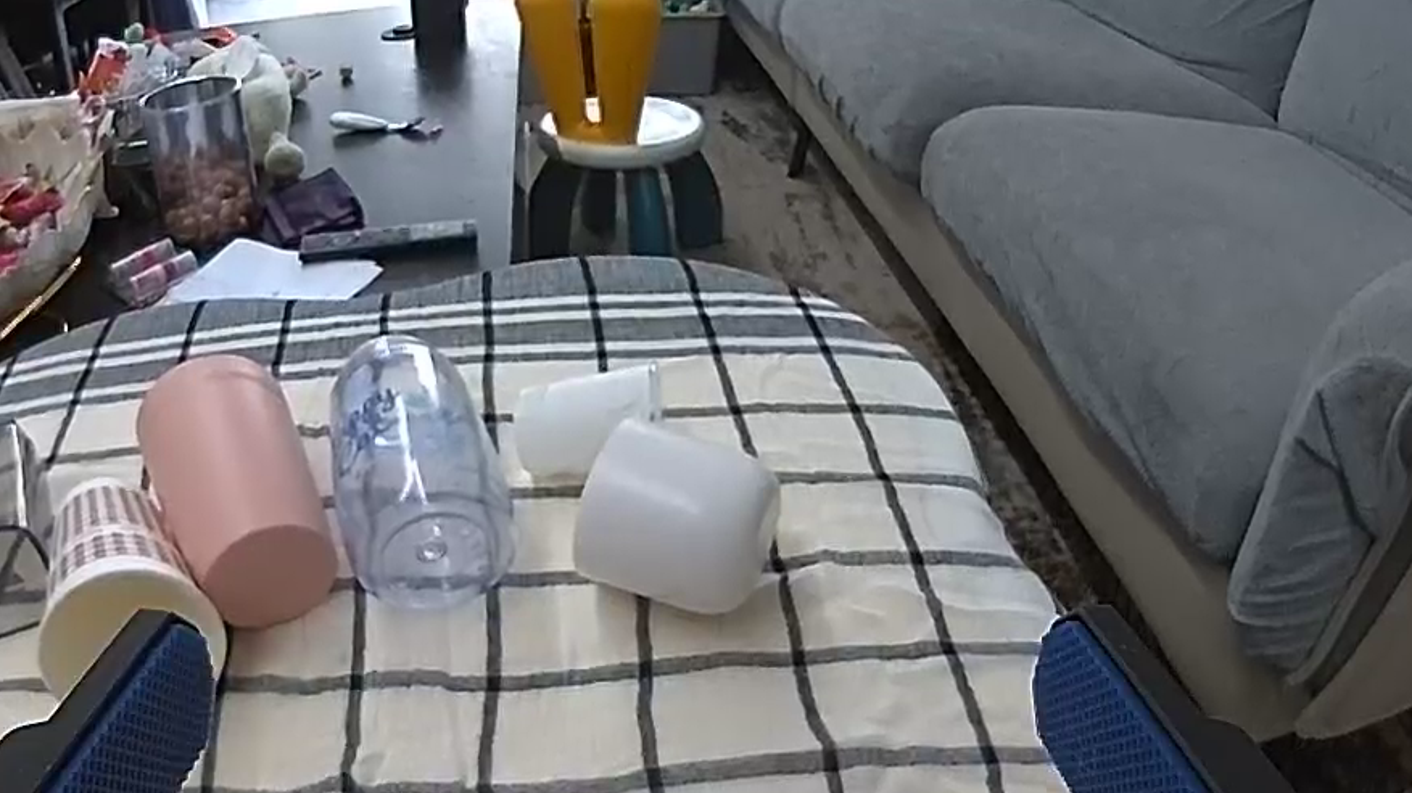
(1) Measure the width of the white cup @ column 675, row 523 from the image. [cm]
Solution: 7.2 centimetres, roughly.
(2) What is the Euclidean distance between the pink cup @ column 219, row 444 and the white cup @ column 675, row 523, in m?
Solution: Around 0.186 metres, point to point.
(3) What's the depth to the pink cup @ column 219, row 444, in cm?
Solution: I'd estimate 38.0 centimetres.
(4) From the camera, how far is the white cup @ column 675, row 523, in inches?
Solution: Roughly 14.1 inches from the viewpoint.
